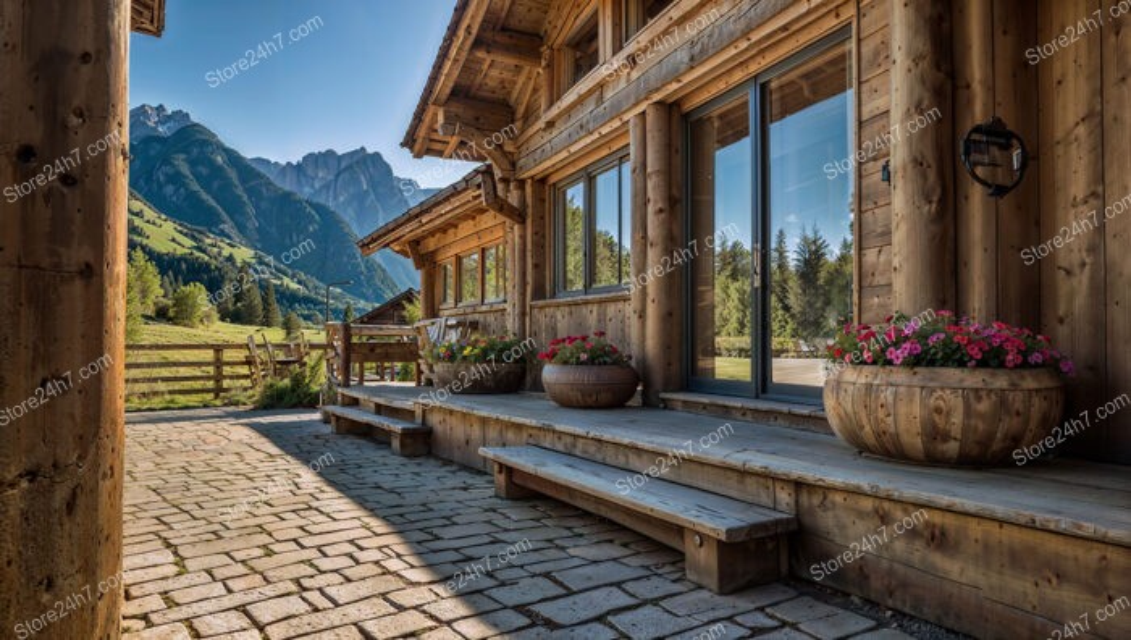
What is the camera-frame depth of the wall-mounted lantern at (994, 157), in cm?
299.8
